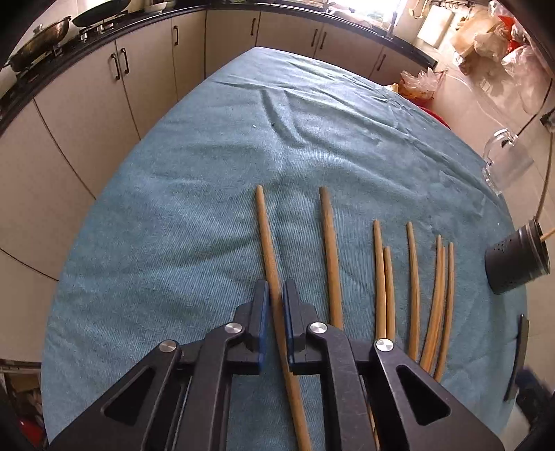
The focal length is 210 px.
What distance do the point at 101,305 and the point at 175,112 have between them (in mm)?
196

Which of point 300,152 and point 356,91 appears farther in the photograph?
point 356,91

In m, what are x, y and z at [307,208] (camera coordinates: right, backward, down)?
(0.024, -0.159, -0.017)

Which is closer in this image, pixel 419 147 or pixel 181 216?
pixel 181 216

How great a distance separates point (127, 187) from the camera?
0.137 metres

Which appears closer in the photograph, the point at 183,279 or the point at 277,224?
the point at 183,279

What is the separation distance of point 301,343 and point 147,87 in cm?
115.7

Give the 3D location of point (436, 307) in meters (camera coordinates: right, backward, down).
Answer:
(0.140, -0.138, 0.066)

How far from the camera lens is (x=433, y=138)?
0.941ft

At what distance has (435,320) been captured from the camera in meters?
0.132

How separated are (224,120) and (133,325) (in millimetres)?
194

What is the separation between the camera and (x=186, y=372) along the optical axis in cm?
6.2

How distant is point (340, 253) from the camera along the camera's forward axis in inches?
5.82

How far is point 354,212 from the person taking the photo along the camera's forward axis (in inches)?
6.58

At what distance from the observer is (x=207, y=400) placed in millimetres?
43

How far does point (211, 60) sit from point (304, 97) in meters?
1.376

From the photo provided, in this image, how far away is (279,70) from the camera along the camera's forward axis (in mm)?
271

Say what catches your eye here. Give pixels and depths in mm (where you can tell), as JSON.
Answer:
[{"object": "blue cloth", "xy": [173, 207], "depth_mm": 138}, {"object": "gripped chopstick", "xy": [267, 243], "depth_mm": 139}, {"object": "black holder", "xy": [513, 263]}]
